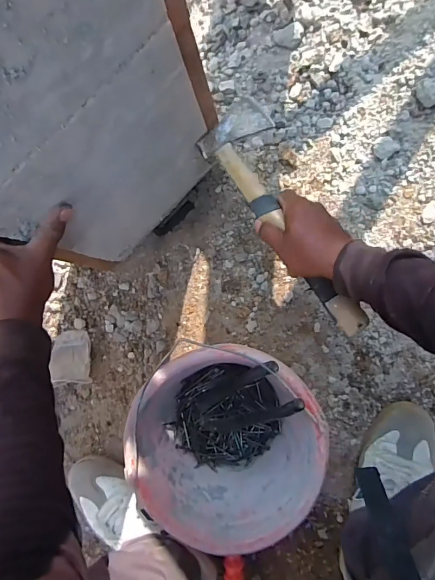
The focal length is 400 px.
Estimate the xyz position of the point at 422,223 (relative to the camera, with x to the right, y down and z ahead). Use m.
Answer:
(0.298, -0.097, 0.586)

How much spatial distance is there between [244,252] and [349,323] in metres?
0.248

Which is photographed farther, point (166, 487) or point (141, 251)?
point (141, 251)

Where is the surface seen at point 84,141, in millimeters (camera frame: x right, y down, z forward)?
(-118, -132, 357)

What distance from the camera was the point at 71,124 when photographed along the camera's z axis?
0.327 m

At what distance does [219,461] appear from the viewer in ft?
2.065

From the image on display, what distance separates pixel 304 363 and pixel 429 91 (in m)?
0.439

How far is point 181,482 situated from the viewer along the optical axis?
1.828 ft

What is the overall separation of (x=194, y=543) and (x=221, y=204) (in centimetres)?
49.2

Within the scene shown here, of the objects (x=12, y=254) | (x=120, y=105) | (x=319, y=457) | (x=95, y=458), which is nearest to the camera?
(x=120, y=105)

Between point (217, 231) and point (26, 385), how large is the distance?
15.11 inches

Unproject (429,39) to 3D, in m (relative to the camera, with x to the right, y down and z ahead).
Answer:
(0.319, -0.377, 0.605)

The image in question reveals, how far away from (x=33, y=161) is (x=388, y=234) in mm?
485

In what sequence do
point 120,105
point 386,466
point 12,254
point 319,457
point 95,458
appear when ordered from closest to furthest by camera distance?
point 120,105, point 12,254, point 319,457, point 386,466, point 95,458

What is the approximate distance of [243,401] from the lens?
0.613 m

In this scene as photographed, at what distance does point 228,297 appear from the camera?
0.650 meters

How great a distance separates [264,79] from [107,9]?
0.455 meters

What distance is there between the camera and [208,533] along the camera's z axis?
50.6 cm

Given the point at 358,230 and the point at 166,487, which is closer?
the point at 166,487

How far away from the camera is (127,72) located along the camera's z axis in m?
0.329

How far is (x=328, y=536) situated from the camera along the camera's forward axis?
631 mm

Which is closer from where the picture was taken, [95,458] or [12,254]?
[12,254]

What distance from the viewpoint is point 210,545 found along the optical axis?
1.614 ft
